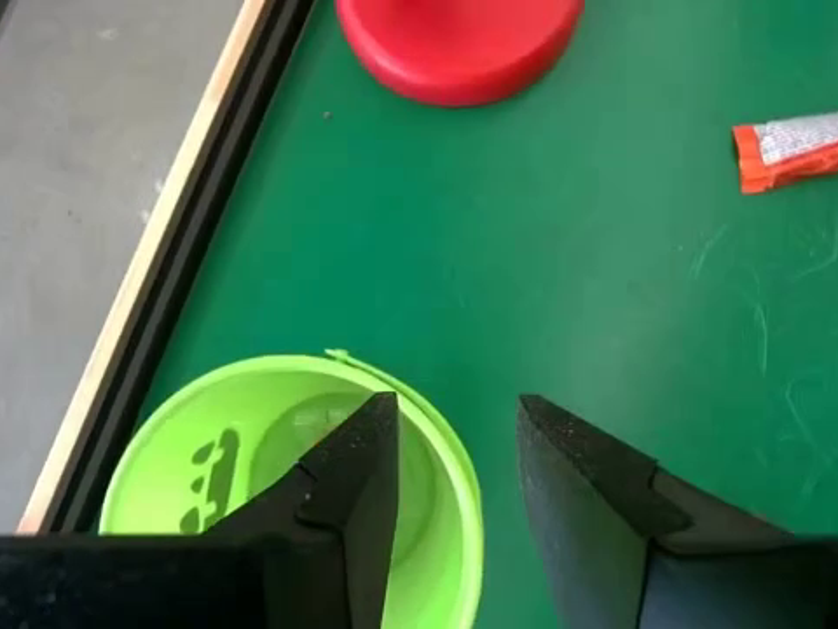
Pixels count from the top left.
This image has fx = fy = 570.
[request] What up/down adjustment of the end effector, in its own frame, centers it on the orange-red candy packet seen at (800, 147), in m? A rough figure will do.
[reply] You'd move 0.04 m up.
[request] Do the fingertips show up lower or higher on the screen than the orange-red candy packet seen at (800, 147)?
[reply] In the photo, the fingertips appear lower than the orange-red candy packet seen at (800, 147).
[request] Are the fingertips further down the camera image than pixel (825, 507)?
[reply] No.
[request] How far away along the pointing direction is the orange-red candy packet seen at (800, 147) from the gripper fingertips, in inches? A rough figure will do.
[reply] Looks like 9 in.
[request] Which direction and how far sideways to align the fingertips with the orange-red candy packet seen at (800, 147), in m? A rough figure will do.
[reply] Best guess: 0.21 m to the right.
